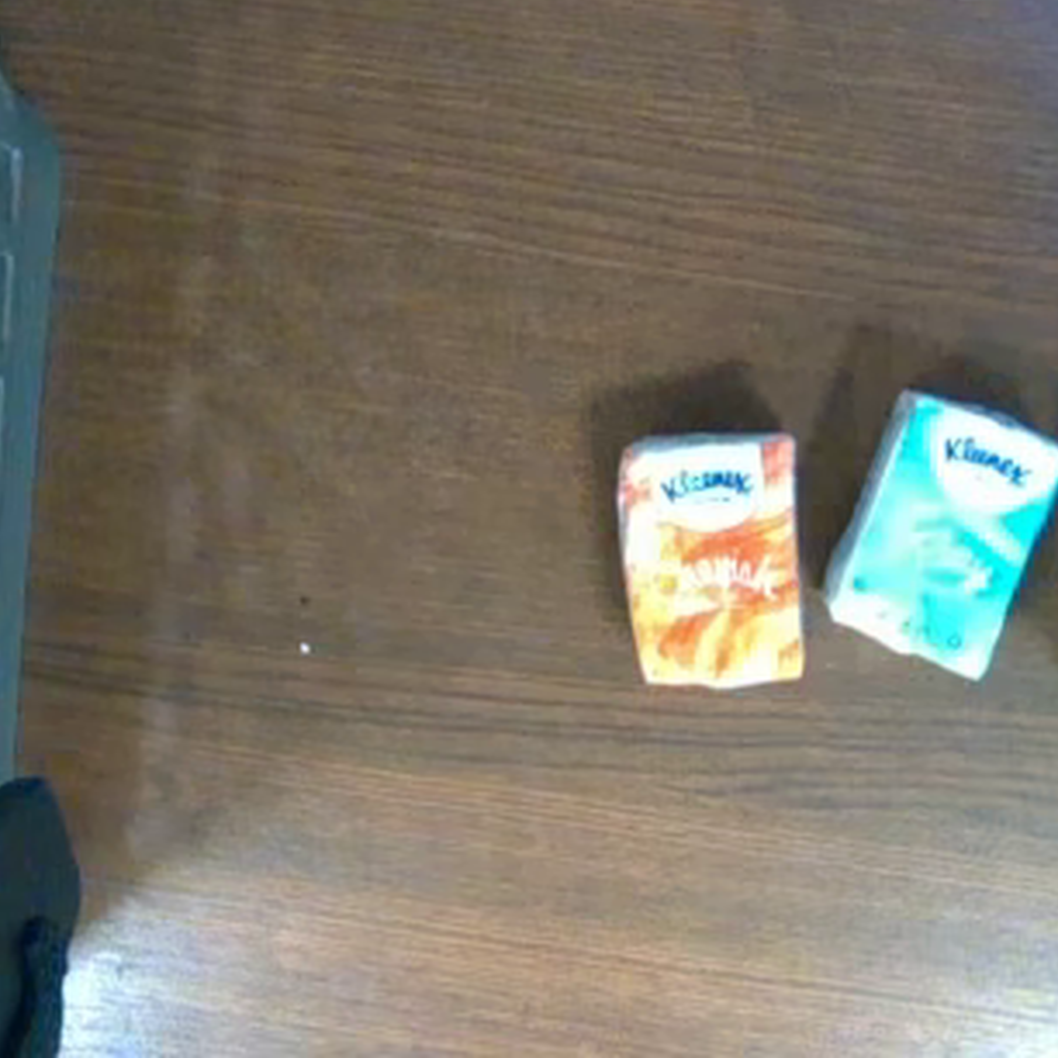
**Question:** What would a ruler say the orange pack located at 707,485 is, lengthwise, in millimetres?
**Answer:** 78 mm

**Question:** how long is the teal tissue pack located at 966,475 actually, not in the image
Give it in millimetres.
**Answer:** 77 mm

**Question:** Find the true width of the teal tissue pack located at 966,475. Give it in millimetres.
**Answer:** 53 mm

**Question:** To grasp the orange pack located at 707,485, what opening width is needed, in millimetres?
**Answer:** 53 mm

